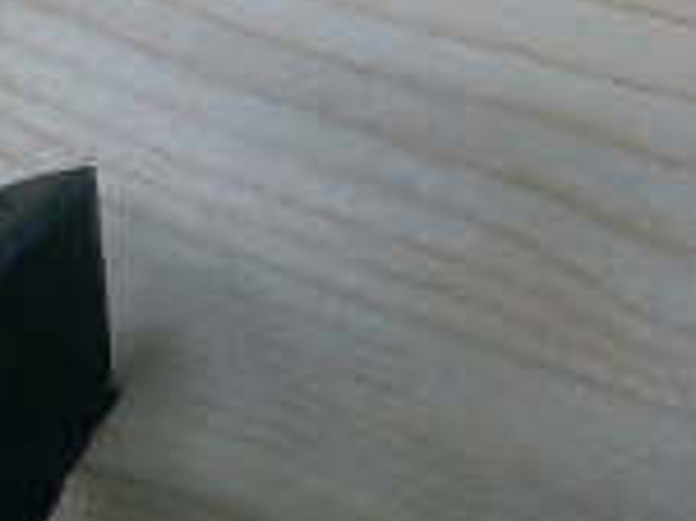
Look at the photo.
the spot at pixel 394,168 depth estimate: 11.3 cm
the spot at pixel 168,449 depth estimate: 10.2 cm
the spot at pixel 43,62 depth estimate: 12.1 cm
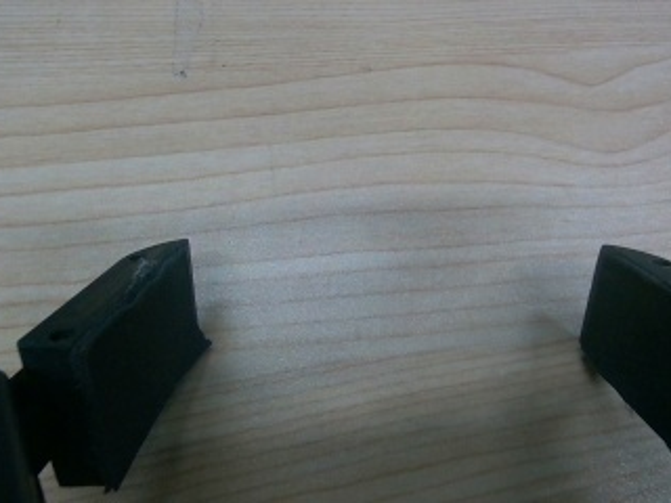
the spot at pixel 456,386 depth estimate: 9.4 cm
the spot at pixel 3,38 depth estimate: 14.4 cm
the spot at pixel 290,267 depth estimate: 10.7 cm
